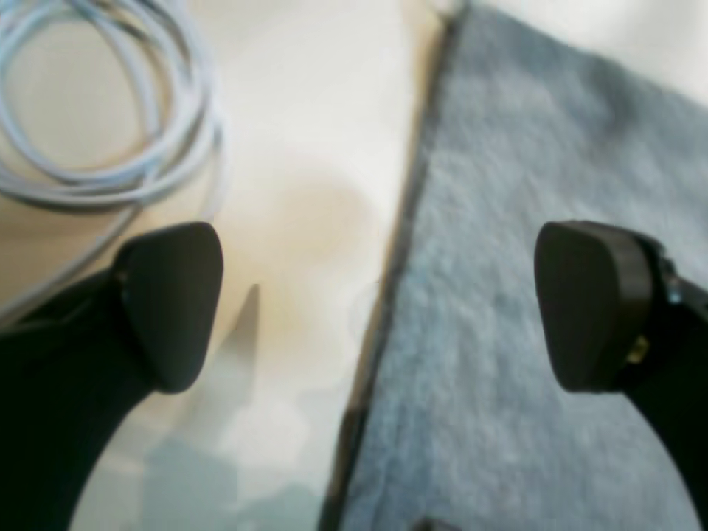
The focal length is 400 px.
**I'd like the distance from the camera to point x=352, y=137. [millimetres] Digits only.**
173

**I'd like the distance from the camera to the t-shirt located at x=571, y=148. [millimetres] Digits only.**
176

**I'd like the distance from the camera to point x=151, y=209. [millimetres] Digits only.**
165

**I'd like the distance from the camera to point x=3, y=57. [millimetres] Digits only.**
172

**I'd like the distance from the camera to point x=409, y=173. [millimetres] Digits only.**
172

